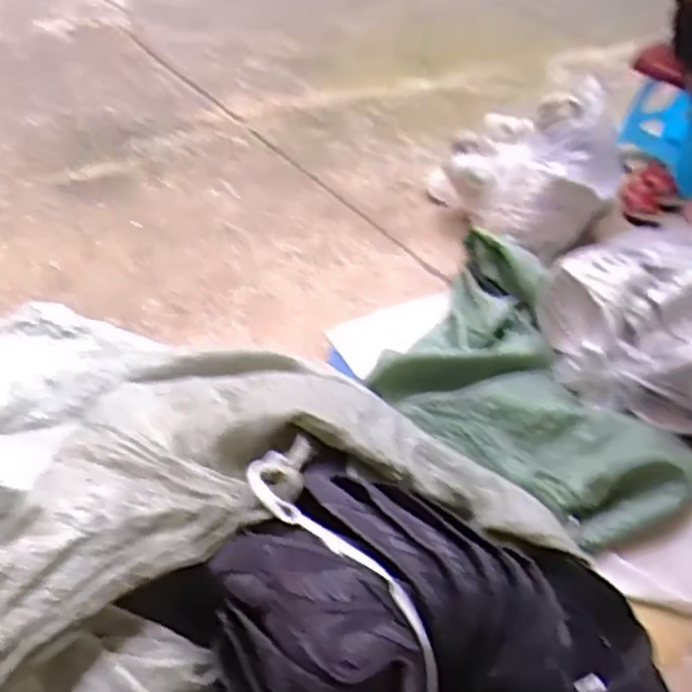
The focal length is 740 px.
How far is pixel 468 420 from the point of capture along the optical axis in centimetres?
122.8

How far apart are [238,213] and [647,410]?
1.092m

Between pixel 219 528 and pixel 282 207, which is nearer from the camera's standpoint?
pixel 219 528

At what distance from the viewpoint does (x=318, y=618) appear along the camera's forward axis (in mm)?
710

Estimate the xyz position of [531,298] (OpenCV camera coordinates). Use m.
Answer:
(0.379, -0.097, 1.517)

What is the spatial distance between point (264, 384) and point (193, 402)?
0.107 meters

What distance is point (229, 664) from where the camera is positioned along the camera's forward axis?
0.742 m

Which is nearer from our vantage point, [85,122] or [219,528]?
[219,528]

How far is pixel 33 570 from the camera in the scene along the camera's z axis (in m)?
0.769

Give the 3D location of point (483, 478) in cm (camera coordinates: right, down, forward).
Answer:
(19.9, 19.2, 107.8)

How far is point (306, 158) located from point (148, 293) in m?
0.823

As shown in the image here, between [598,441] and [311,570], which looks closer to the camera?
[311,570]

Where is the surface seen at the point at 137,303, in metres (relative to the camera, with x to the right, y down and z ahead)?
(-0.426, -0.086, 1.517)

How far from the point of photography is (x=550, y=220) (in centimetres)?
161.4

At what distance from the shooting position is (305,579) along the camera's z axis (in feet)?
2.390

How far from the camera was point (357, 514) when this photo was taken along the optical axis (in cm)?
76.6

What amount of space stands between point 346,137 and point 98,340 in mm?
1145

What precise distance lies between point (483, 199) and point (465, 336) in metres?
0.481

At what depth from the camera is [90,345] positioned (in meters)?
1.334

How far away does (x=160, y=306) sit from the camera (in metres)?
1.509

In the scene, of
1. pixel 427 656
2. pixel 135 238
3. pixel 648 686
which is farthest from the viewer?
pixel 135 238

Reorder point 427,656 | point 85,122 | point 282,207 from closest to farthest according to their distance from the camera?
1. point 427,656
2. point 282,207
3. point 85,122

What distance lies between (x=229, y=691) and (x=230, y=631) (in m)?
0.057
